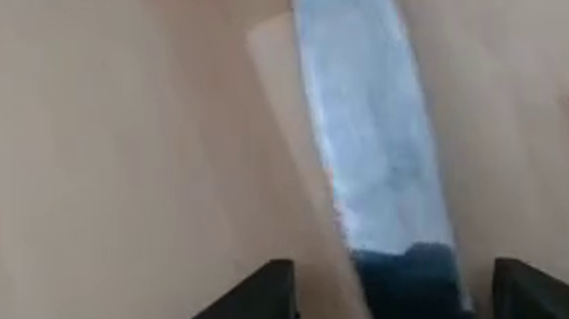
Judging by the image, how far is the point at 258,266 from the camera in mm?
109

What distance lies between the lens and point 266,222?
0.360ft

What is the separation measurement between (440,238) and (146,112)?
5.5 cm

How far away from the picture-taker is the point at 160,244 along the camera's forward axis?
11.3 centimetres

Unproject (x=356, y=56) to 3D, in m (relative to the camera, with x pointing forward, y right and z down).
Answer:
(0.107, 0.012, -0.017)

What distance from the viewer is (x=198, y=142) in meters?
0.11

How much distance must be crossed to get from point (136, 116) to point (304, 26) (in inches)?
1.32

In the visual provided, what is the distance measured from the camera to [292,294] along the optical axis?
3.83 inches

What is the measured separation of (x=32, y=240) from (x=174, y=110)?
0.112 ft

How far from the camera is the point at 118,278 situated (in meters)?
0.11

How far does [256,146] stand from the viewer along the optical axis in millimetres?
112

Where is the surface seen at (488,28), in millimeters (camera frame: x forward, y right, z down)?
(106, 34, -22)

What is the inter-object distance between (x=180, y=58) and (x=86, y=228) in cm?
3.4

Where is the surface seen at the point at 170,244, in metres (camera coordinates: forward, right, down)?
(0.113, -0.019, 0.015)

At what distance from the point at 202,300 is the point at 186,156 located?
0.97 inches

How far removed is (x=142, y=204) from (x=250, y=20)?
0.04m

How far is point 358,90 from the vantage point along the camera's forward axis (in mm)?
106

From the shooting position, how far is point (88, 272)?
0.377ft
